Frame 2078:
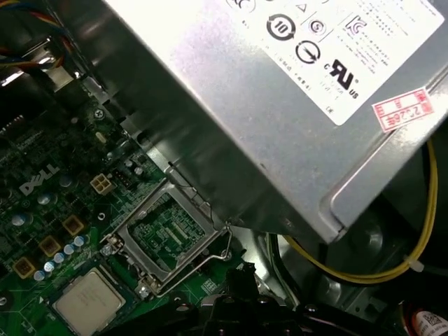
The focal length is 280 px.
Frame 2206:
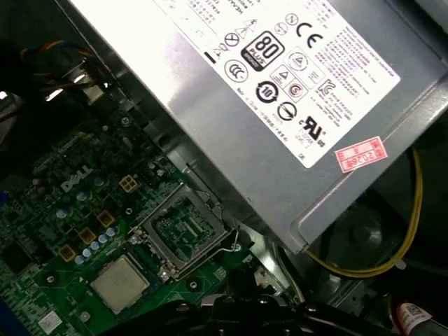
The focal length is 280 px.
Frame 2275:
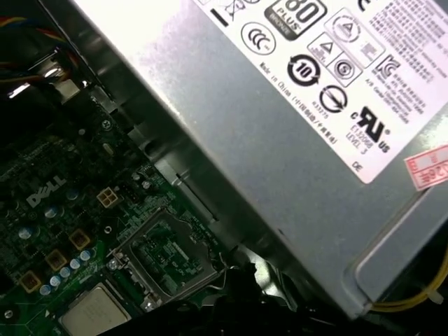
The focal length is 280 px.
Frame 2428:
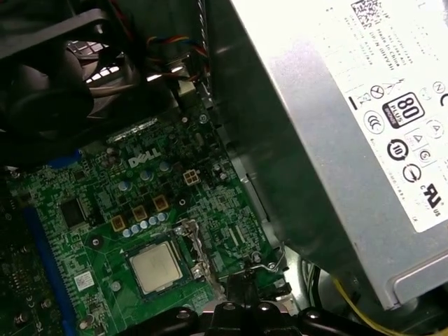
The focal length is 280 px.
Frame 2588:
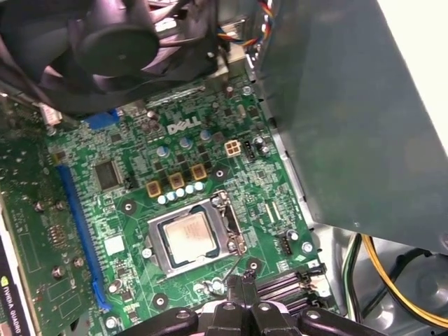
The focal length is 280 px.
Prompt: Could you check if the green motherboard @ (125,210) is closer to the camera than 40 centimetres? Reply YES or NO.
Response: YES

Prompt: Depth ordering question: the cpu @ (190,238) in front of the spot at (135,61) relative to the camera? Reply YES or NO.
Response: NO

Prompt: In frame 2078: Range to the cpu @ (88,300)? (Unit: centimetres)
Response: 17.0

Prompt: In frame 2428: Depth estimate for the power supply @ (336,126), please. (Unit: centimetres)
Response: 8.7

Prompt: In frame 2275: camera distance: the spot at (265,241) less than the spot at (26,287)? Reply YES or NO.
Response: YES

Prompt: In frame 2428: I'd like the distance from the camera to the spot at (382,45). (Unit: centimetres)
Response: 8.9

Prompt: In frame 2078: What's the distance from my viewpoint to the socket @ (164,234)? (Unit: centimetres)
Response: 18.8

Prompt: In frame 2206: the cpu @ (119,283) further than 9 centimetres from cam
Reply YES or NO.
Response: YES

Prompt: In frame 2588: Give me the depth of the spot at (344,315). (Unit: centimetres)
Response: 21.0

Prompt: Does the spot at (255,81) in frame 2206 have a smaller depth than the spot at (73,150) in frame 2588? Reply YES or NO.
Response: YES

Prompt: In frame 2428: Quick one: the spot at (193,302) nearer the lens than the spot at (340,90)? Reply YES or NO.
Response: NO

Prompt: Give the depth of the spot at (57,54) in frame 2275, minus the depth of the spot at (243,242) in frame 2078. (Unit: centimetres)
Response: -4.8

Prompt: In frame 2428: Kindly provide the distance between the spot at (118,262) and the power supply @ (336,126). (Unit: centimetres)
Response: 19.6

